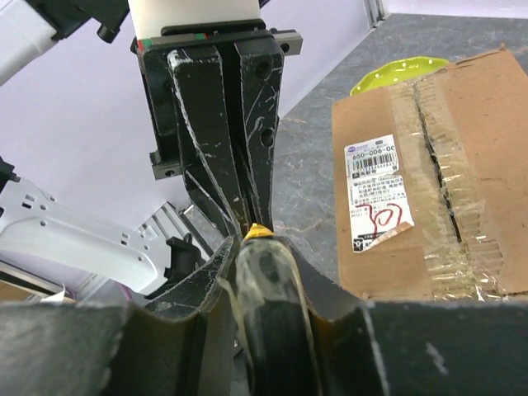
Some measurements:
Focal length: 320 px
> Reading the photo right to left like a line of Arabic text, do you come to the label near <378, 204> after or before the photo's centre? Answer in JSON.
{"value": "before"}
> Suppose the robot wants the label near <378, 204> dead centre in its view. Should it rotate the camera right or left? Answer in JSON.
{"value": "right"}
